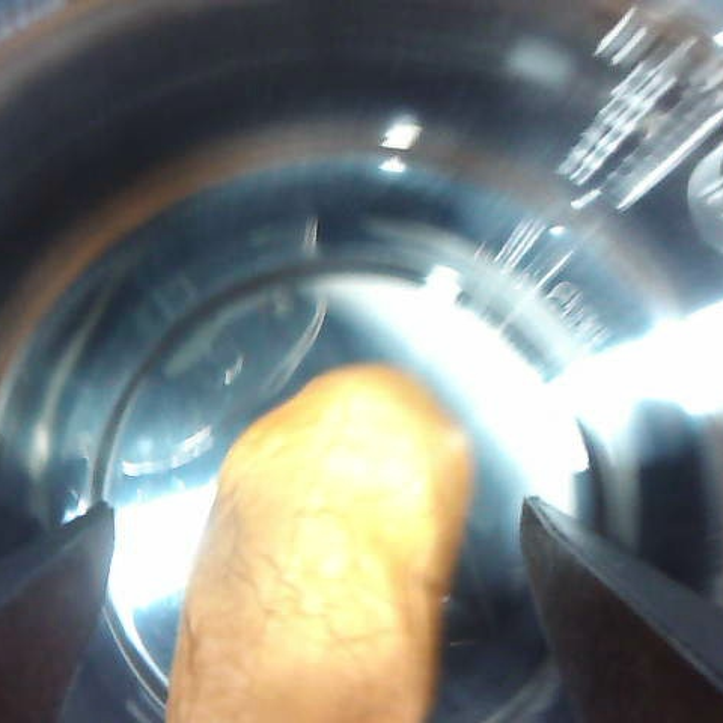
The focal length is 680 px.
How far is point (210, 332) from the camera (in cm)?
19.9
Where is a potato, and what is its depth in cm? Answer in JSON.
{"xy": [321, 580], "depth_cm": 11.0}
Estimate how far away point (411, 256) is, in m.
0.191
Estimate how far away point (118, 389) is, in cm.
18.5
